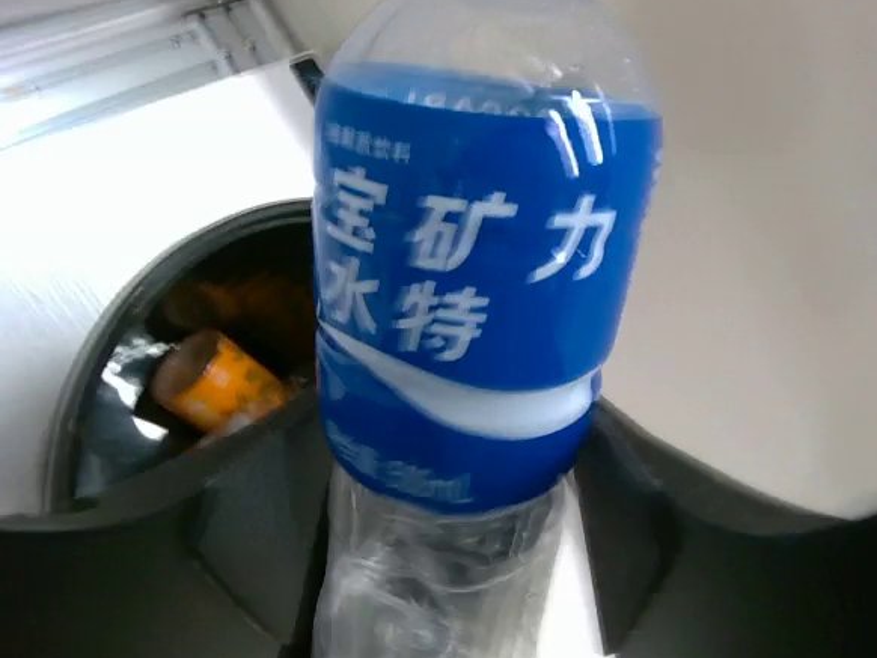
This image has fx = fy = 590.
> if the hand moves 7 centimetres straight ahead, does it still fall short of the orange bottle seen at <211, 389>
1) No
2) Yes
2)
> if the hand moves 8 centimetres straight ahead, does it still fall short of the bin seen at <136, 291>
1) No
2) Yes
1)
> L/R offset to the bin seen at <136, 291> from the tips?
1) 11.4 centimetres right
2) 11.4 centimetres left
2)
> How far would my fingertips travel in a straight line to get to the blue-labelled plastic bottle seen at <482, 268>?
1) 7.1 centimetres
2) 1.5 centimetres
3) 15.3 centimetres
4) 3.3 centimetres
1)
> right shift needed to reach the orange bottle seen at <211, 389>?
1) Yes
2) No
2)
